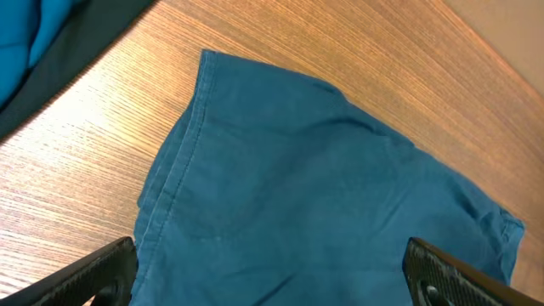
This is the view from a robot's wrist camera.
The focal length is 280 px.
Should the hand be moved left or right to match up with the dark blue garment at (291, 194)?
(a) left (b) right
(b) right
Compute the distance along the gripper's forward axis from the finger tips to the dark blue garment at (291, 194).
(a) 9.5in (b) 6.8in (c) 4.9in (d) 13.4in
(b) 6.8in
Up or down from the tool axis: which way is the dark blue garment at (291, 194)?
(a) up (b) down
(b) down
